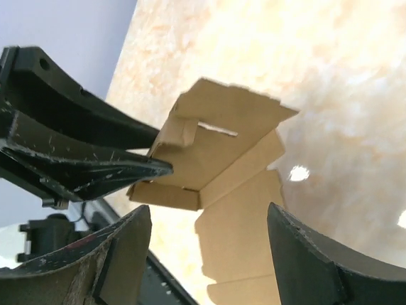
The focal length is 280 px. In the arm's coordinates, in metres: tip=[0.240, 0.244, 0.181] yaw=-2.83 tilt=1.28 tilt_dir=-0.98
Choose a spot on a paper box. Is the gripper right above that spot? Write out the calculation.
Paper box: at (216, 138)
Spot straight below the gripper: (327, 231)
Error right in the picture ≈ -0.040 m
Error up in the picture ≈ 0.069 m
Picture right, in the arm's axes = (cos(yaw), sin(yaw)) = (cos(-2.83), sin(-2.83)) = (-0.952, -0.307)
Picture up, in the arm's axes = (-sin(yaw), cos(yaw)) = (0.307, -0.952)
Move = error right × picture right + error up × picture up = -0.040 × (-0.952, -0.307) + 0.069 × (0.307, -0.952) = (0.059, -0.053) m
New position = tip + move = (0.240, 0.244) + (0.059, -0.053) = (0.299, 0.191) m
Length of the move = √(0.059² + (-0.053)²) = 0.079 m
Lined up (within 0.02 m)? 0.079 ≥ 0.02, so no
